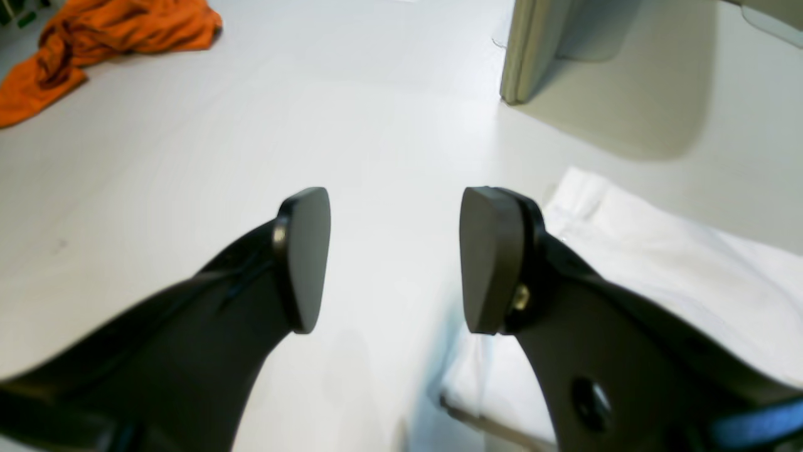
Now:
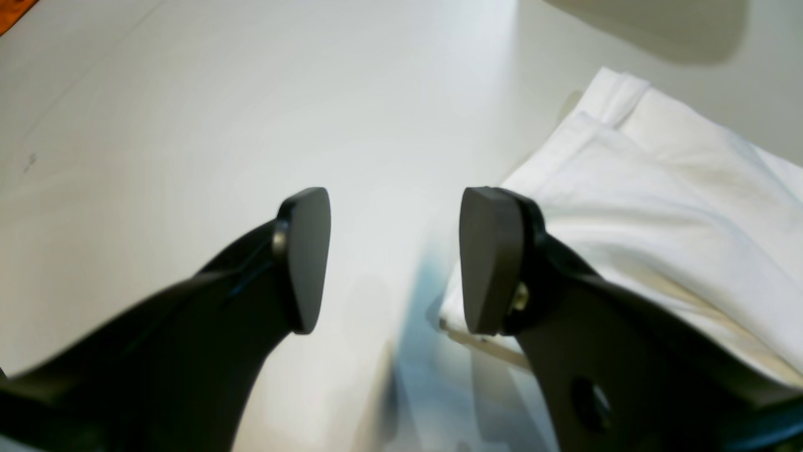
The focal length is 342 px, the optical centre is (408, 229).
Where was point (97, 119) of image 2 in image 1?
[127, 209]
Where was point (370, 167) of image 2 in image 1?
[373, 252]
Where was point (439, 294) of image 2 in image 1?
[439, 370]
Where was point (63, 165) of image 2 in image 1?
[90, 250]
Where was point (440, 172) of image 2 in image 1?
[436, 257]
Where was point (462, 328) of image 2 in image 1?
[461, 404]
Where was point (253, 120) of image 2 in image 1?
[269, 210]
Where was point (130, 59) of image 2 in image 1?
[163, 158]
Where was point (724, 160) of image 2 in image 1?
[682, 246]
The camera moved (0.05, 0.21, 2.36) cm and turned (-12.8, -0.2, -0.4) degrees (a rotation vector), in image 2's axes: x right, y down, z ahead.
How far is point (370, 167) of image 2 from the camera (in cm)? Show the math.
Match in image 1: (373, 252)
Lens distortion: small
With the camera's turn undone = (373, 252) rotated by (12.8, 0.2, 0.4) degrees = (374, 175)
Shift in y = 175 - 167 = 8 px, too small to triangulate
Estimated depth ~ 24.1 cm
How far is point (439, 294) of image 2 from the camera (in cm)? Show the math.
Match in image 1: (439, 370)
Lens distortion: small
With the camera's turn undone = (439, 370) rotated by (12.8, 0.2, 0.4) degrees = (438, 287)
Shift in y = 287 - 294 = -7 px, too small to triangulate
Estimated depth ~ 19.7 cm
